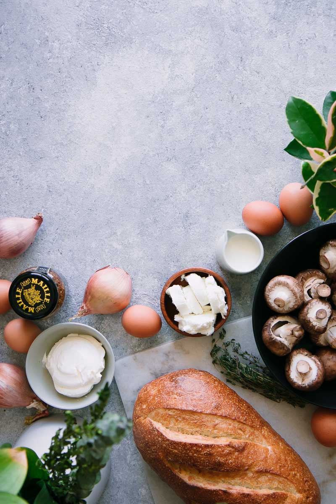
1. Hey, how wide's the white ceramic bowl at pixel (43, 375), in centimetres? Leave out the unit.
11.8
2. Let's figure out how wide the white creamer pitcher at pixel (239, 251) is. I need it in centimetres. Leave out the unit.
6.5
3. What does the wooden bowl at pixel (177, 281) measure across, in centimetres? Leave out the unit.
9.5
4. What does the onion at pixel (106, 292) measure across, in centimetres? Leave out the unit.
6.1
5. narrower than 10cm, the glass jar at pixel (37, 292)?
yes
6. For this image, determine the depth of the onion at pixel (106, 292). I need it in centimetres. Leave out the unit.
83.8
